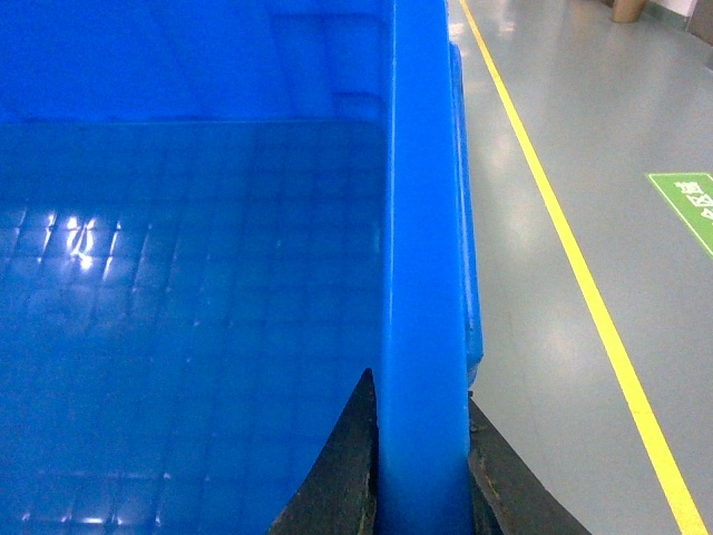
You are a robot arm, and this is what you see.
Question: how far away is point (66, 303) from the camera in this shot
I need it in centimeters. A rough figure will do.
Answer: Somewhere near 27 cm.

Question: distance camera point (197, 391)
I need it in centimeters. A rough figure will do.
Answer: Depth: 24 cm.

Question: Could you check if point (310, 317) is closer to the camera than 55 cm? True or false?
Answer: True

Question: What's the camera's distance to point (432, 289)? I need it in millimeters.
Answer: 87 mm or so.

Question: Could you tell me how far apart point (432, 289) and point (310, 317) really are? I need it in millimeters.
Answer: They're about 177 mm apart.

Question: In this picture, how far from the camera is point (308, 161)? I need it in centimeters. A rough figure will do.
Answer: Estimated at 30 cm.

